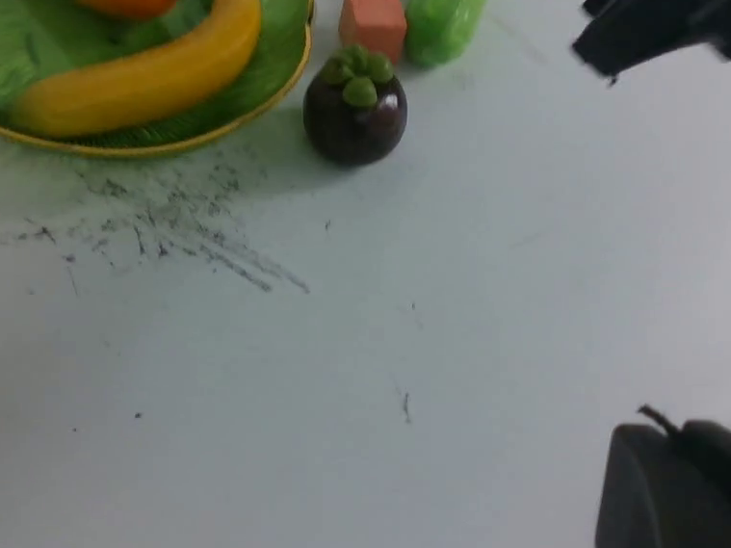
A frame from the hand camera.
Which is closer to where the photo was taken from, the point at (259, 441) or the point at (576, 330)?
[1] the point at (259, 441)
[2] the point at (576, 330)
[1] the point at (259, 441)
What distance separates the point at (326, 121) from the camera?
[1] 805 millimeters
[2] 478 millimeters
[2] 478 millimeters
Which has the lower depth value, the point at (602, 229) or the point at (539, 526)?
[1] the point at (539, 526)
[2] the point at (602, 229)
[1] the point at (539, 526)
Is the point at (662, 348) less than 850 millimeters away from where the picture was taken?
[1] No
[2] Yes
[2] Yes
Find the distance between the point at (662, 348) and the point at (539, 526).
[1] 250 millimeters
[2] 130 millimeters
[2] 130 millimeters
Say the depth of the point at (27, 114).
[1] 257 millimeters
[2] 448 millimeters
[2] 448 millimeters
